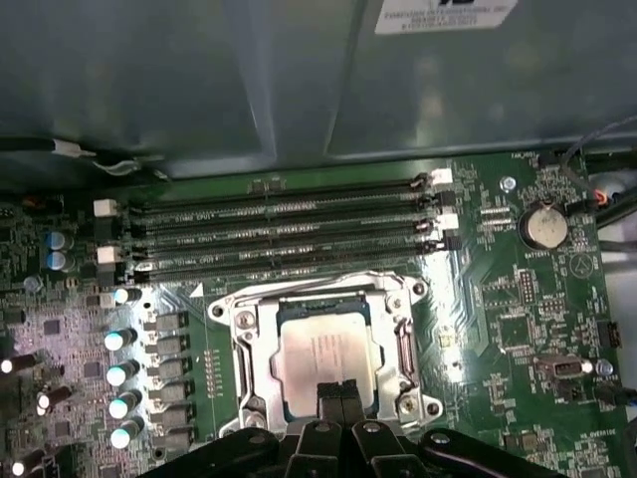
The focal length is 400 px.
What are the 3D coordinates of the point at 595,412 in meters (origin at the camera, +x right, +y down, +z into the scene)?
(0.135, 0.082, 0.189)

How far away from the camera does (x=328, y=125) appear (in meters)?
0.145

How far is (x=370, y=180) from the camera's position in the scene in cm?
18.8

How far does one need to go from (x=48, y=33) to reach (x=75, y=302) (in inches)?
5.12

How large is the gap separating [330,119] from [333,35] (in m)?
0.049

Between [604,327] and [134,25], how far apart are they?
0.225m

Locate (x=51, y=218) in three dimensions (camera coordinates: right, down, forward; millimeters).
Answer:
(-122, -11, 180)

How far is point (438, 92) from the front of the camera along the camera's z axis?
125mm

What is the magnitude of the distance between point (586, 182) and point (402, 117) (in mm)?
101

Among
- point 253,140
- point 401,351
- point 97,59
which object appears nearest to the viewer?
point 97,59

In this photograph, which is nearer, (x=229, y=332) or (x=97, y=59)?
(x=97, y=59)

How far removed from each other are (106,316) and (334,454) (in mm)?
132

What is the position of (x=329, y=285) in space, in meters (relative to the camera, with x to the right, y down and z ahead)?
(0.006, 0.019, 0.182)

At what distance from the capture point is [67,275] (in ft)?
0.585

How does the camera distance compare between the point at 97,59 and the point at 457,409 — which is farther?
the point at 457,409

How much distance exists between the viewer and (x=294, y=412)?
0.173 metres

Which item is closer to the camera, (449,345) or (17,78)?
(17,78)

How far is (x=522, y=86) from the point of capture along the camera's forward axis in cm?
12.7

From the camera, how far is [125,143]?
0.483 ft

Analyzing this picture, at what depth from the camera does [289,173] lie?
0.613 ft

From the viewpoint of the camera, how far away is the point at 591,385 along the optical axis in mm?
190

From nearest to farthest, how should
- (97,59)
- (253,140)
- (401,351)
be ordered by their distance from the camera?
(97,59) < (253,140) < (401,351)

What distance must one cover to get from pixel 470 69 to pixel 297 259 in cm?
10.6
